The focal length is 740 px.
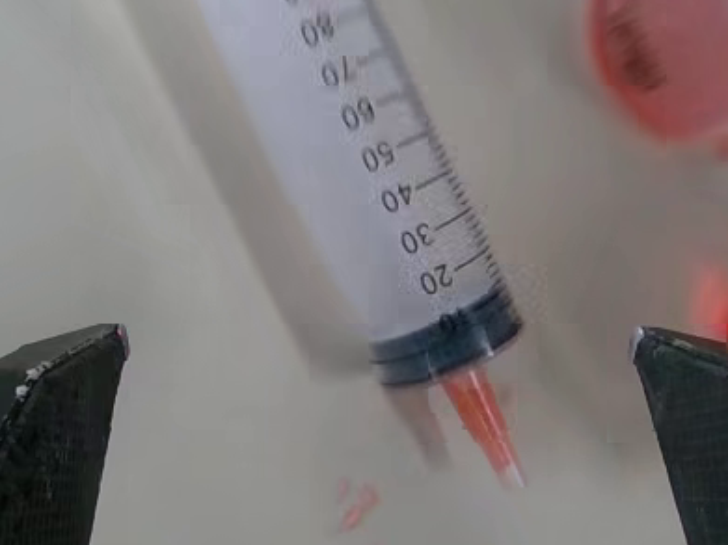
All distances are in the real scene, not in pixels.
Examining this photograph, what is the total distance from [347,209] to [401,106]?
0.025 metres

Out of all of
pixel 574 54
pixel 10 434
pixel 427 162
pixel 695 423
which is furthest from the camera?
pixel 574 54

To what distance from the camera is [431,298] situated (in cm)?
16.1

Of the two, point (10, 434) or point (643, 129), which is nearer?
point (10, 434)

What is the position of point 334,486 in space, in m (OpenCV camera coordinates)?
(-0.007, 0.051, 0.173)

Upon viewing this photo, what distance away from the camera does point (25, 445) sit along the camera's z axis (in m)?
0.066

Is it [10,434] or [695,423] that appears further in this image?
[695,423]

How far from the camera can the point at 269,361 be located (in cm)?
17.1

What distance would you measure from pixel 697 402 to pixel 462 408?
0.336ft

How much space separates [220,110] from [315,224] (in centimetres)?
3.7

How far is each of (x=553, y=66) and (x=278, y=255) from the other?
9.8 centimetres

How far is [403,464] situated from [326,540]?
0.087 ft

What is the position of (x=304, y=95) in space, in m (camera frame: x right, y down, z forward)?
(-0.013, -0.038, 0.158)

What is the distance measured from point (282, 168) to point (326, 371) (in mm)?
49

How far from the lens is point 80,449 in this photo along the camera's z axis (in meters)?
0.081

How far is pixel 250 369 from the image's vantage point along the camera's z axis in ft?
0.553

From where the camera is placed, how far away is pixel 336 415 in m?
0.176

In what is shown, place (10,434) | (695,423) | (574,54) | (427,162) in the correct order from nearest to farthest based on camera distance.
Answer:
(10,434) → (695,423) → (427,162) → (574,54)

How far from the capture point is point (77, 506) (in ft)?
0.258

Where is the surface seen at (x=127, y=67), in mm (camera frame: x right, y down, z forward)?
(-54, -47, 167)

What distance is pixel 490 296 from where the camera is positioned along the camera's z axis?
0.546ft

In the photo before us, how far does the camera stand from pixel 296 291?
17.6 centimetres

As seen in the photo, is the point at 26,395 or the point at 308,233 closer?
the point at 26,395
